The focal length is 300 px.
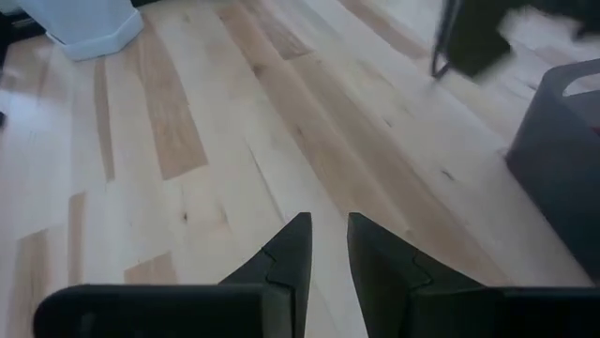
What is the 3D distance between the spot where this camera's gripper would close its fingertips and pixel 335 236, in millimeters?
140

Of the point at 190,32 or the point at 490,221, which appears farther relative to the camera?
the point at 190,32

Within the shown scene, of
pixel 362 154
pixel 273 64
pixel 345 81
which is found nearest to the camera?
pixel 362 154

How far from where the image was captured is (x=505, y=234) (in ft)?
0.759

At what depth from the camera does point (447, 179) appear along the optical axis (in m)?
0.265

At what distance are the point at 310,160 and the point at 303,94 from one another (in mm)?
96

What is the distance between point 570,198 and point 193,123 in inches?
13.41

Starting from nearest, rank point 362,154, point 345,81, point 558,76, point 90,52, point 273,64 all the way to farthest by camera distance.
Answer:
point 558,76, point 362,154, point 345,81, point 273,64, point 90,52

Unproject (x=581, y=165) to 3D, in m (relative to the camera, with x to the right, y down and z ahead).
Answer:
(0.188, -0.003, 0.202)

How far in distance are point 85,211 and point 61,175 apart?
64mm

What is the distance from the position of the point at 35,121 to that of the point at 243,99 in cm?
25.4

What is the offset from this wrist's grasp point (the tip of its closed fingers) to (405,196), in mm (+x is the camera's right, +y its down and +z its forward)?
(78, 4, 149)

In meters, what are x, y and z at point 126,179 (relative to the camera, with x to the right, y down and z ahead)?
(-0.172, 0.009, 0.298)

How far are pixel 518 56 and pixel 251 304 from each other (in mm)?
439

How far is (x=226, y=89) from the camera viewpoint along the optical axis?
0.367 metres

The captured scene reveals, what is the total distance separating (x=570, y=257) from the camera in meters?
0.217

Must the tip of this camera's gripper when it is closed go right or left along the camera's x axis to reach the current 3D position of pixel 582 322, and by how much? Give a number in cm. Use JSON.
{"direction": "right", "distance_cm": 2.3}

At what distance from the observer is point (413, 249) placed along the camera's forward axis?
0.077 meters

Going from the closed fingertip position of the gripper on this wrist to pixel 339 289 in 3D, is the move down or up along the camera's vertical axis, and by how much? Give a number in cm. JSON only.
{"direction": "down", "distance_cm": 6.7}

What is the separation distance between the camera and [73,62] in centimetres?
43.6

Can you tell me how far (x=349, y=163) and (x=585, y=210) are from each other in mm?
171

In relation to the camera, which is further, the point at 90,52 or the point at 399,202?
the point at 90,52

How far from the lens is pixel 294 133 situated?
0.313 meters

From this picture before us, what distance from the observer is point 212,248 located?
24.7 centimetres

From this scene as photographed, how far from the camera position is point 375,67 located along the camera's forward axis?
367 mm

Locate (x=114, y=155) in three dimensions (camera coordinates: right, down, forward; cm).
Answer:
(-19.6, -1.6, 31.9)

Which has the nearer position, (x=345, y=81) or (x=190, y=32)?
(x=345, y=81)
